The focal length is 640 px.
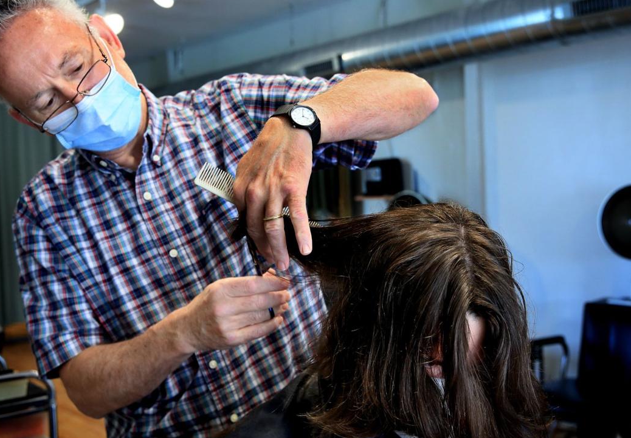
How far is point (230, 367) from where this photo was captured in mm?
1261

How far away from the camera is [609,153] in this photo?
12.9ft

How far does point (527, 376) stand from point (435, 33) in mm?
3595

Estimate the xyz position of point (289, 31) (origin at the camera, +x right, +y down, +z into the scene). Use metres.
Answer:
(-0.25, -1.81, 6.23)

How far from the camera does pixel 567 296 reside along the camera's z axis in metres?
4.20

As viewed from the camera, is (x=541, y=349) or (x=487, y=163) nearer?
(x=541, y=349)

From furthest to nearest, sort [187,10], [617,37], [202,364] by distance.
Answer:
[187,10]
[617,37]
[202,364]

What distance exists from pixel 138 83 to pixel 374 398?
83 centimetres

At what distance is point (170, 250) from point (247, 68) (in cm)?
468

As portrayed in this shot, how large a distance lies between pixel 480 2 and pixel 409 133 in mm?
1412

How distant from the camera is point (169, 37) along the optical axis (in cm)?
684

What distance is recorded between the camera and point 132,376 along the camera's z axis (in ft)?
3.77

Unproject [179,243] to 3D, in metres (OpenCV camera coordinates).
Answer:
(-0.27, 0.05, 1.29)

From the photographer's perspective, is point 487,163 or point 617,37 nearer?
point 617,37

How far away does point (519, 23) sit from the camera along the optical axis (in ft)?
12.3

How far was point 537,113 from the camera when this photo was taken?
4314 millimetres

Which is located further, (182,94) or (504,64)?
(504,64)

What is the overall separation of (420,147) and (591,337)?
2.26 meters

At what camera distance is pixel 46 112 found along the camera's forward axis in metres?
1.26

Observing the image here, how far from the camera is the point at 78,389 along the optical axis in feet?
4.08

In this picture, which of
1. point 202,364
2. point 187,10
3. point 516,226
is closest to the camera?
point 202,364

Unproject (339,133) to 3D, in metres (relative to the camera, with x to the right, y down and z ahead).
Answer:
(0.04, -0.14, 1.09)

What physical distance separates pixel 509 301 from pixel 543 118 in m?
3.62
